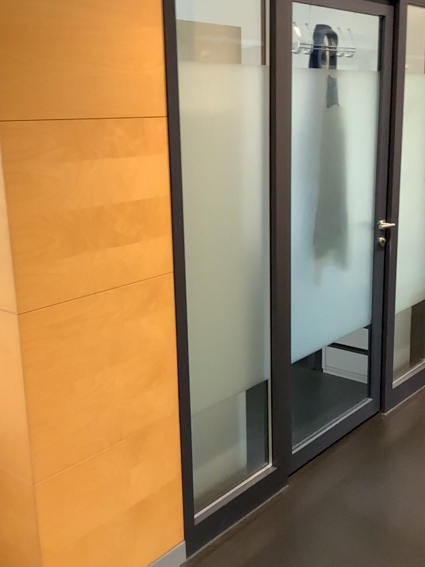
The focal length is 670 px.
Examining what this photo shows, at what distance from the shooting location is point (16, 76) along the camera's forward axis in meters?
1.68

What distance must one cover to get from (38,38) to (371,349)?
240 cm

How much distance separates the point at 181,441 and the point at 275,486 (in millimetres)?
725

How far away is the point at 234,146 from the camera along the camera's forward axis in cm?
249

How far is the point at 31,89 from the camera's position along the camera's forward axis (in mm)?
1720

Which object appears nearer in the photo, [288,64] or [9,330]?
[9,330]

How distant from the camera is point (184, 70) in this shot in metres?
2.37

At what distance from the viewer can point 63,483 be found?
1.99 m

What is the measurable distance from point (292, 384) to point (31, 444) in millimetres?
2259

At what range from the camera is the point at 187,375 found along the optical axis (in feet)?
8.03

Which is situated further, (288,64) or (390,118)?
(390,118)

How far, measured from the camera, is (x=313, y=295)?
3095mm

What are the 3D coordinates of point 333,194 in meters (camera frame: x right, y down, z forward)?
(0.56, -0.41, 3.13)

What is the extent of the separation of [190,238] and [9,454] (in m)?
0.96

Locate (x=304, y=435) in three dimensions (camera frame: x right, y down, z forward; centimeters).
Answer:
(45, 74, 331)

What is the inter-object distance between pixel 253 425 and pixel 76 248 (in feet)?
5.81

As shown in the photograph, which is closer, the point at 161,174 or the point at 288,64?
the point at 161,174

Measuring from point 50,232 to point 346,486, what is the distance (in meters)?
1.80

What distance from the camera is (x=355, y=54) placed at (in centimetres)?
430

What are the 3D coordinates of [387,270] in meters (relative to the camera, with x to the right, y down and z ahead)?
(0.90, -0.07, 3.47)

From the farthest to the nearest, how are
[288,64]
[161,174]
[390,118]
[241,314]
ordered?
[390,118] → [288,64] → [241,314] → [161,174]

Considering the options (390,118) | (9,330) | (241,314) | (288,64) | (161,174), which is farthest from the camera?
(390,118)

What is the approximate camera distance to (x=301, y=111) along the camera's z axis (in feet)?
9.49
